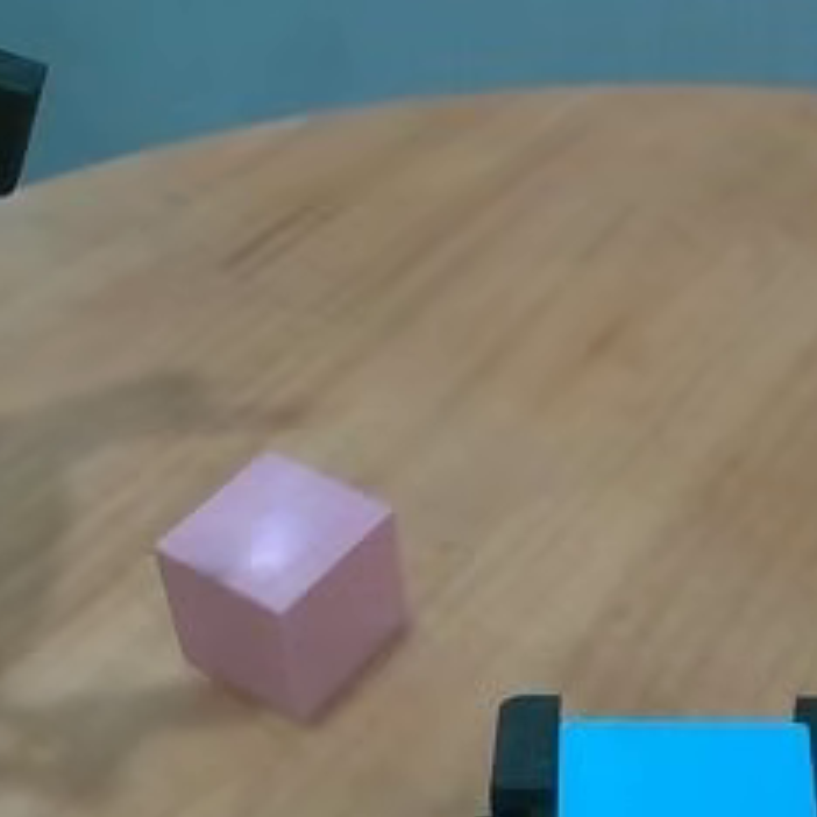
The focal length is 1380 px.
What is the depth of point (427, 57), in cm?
69.6
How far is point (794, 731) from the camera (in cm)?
15.3
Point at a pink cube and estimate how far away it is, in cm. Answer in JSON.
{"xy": [281, 581], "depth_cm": 23.3}
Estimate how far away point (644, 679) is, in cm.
25.6
